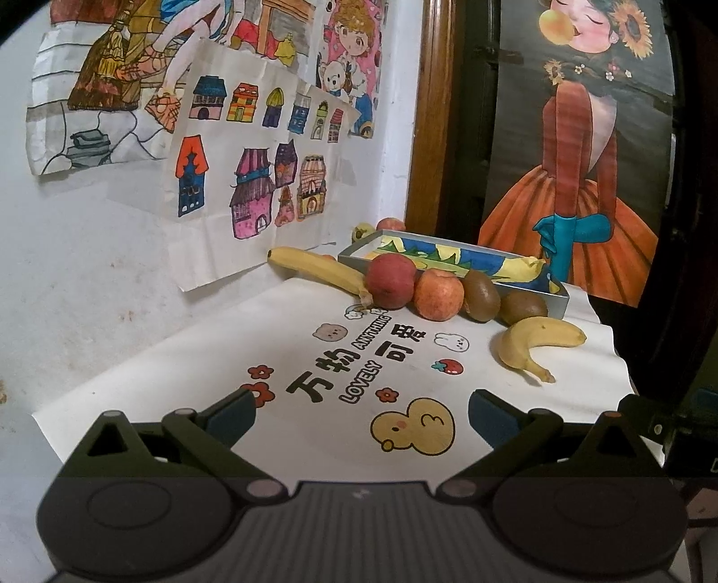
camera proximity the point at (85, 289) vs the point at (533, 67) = the point at (85, 289)
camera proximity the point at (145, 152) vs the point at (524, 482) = the point at (524, 482)
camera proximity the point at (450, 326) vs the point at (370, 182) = the point at (450, 326)
